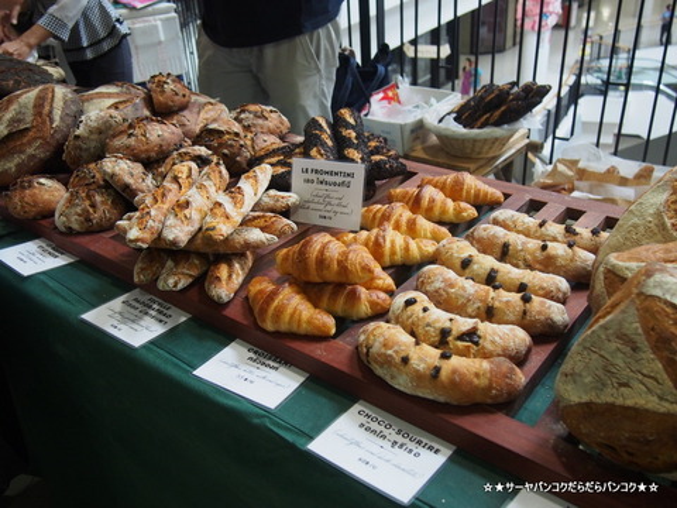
> From where the camera stands, is the handbag @ [360, 79] or the loaf of bread @ [436, 369] closer?
The loaf of bread sits closer.
> How far into the scene is the white sign card @ [253, 374], counting from the camera? [centimeters]
That's 94.0cm.
> Which is farther out, the spot at pixel [514, 345] or the spot at pixel [137, 138]?
The spot at pixel [137, 138] is farther.
> how far away is the spot at pixel [64, 99] from the camera in this shot
[centimeters]
Depth: 128.4cm.
> distance from camera to the spot at pixel [215, 75]? [centimeters]
The camera is 168.2cm from the spot at pixel [215, 75].
